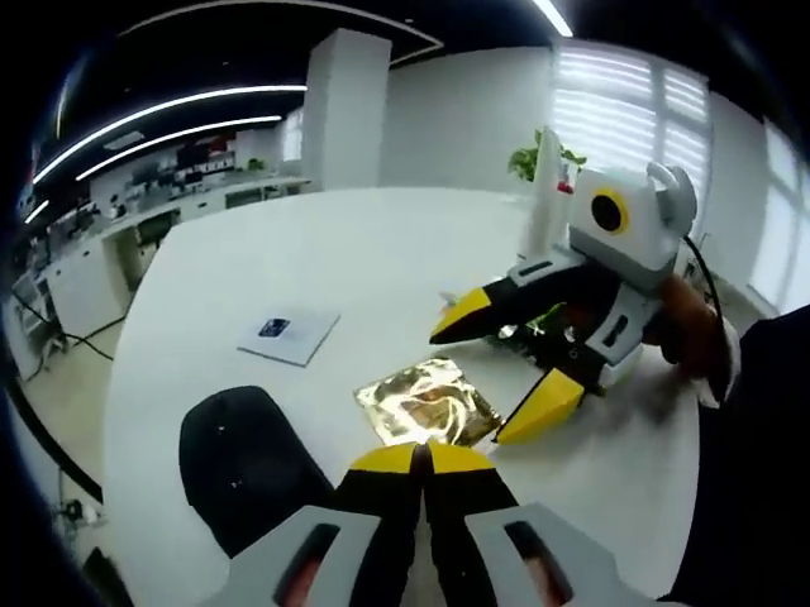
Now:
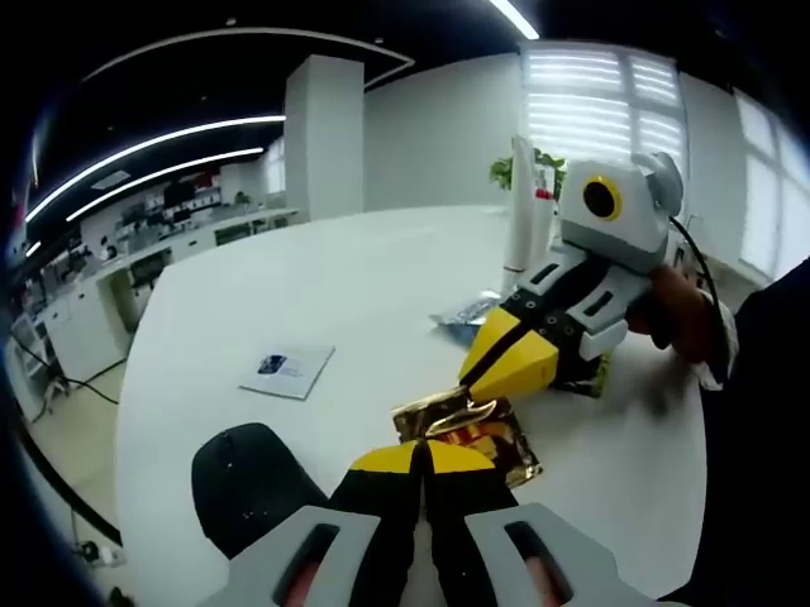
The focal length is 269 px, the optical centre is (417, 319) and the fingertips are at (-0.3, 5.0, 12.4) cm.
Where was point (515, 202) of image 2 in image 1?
[537, 193]
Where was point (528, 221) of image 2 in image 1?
[547, 213]
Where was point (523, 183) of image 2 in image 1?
[546, 175]
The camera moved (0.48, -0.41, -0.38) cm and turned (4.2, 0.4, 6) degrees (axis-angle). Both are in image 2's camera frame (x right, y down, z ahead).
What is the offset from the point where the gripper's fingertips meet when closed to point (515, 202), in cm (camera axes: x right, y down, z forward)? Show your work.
Same point in image 1: (537, 193)
Lens distortion: too large to triangulate
Estimated depth ≈ 25.9 cm
Right of the camera ≈ 10.7 cm
Down from the camera ≈ -12.7 cm
Offset = (right, down, depth) − fingertips = (10.7, -12.7, 25.9) − (-0.3, 5.0, 12.4) = (11.0, -17.7, 13.5) cm
Is that point where the fingertips would close? no
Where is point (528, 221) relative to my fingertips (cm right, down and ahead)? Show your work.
Same point in image 1: (547, 213)
Lens distortion: too large to triangulate
Estimated depth ≈ 26.7 cm
Right of the camera ≈ 12.4 cm
Down from the camera ≈ -10.9 cm
Offset = (right, down, depth) − fingertips = (12.4, -10.9, 26.7) − (-0.3, 5.0, 12.4) = (12.7, -15.9, 14.3) cm
Is that point where the fingertips would close? no
